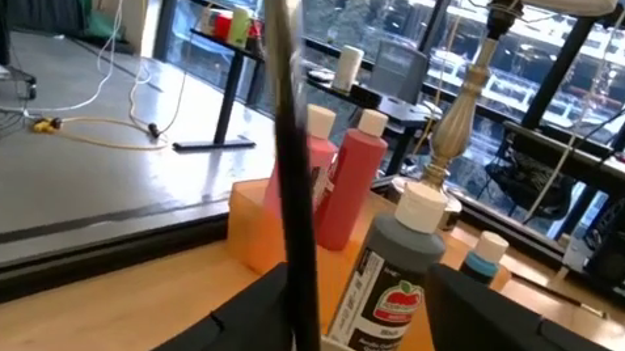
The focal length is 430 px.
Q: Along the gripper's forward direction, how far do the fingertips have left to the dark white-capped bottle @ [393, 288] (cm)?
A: 13.2 cm.
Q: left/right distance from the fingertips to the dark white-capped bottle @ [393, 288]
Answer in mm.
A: 34 mm to the right.
